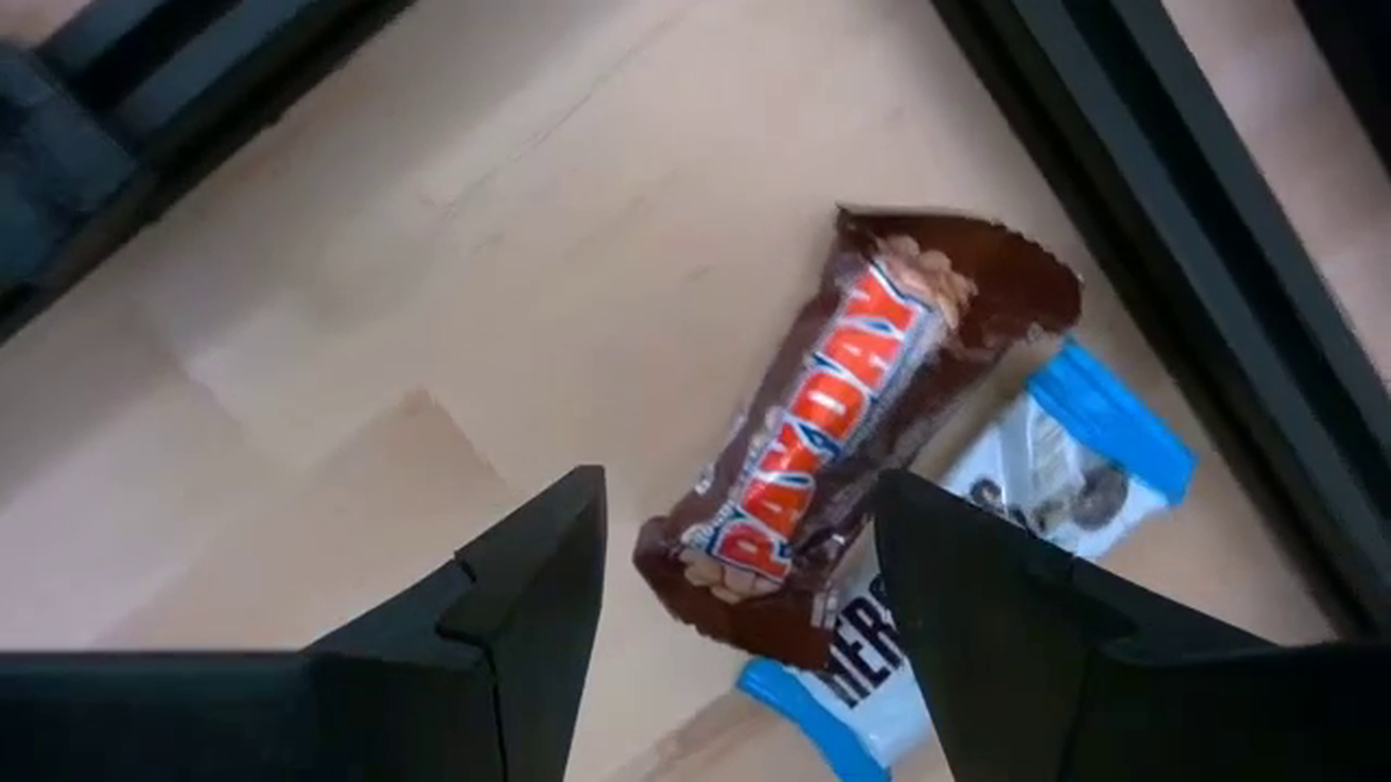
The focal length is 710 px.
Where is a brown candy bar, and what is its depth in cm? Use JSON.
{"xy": [944, 285], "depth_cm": 11.8}
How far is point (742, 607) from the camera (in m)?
0.128
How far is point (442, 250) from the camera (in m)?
0.131
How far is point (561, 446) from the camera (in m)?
0.138
